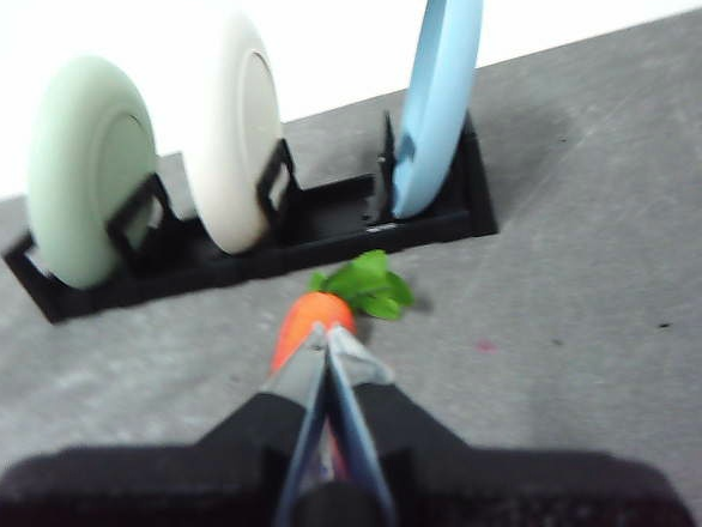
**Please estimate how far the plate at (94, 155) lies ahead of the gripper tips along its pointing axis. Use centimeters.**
About 29.4 cm along the axis.

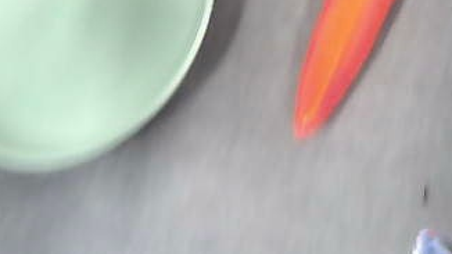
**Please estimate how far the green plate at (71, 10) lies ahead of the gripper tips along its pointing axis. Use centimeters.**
About 29.0 cm along the axis.

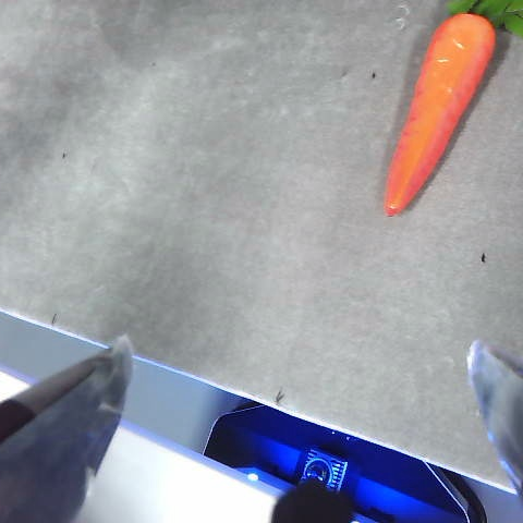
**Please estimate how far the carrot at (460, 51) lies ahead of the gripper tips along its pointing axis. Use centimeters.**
About 23.0 cm along the axis.

